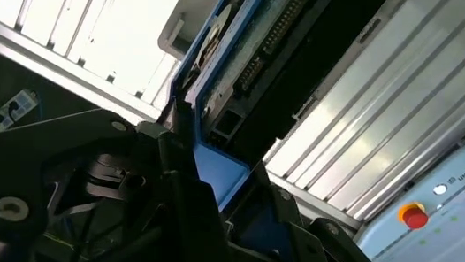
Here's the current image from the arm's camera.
If every pixel's y were replaced by height minus y, which side would the red button located at (414,215) land on, left or right?
Answer: right
Sweeping the red button located at (414,215) farther from the disk located at (287,28): fingers go on which side of the red button located at (414,215), left or right, in the camera view?
Answer: left
Suppose a cable pulls the disk located at (287,28) and the red button located at (414,215) toward the lens at the same speed. Does the red button located at (414,215) arrive first?
Answer: no
Which statement about distance from the camera is false: the disk located at (287,28) is nearer or the red button located at (414,215) is nearer?
Answer: the red button is nearer
